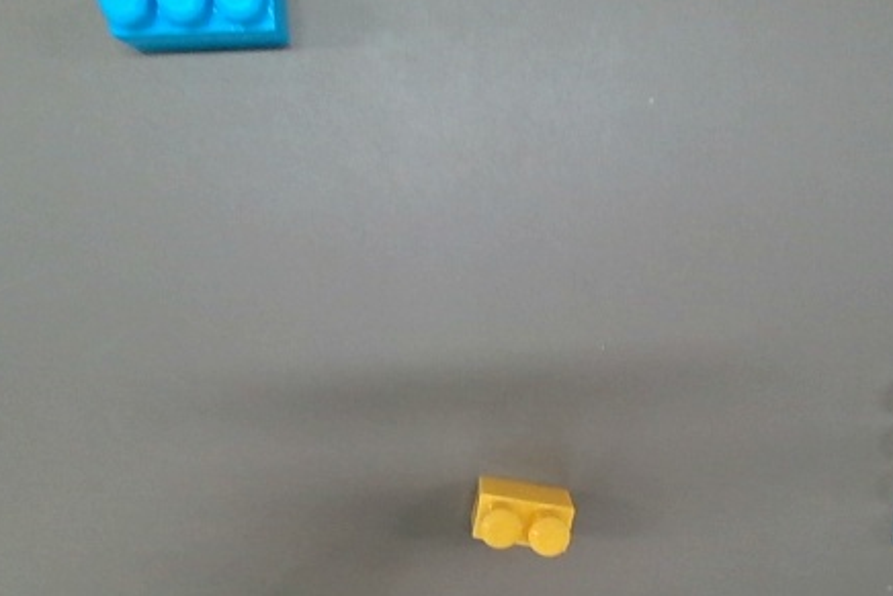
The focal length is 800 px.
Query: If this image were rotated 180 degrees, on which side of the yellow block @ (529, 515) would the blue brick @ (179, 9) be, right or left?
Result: right
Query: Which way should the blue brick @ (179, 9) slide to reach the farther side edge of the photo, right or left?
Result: right
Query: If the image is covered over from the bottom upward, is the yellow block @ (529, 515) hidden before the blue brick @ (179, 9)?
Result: yes
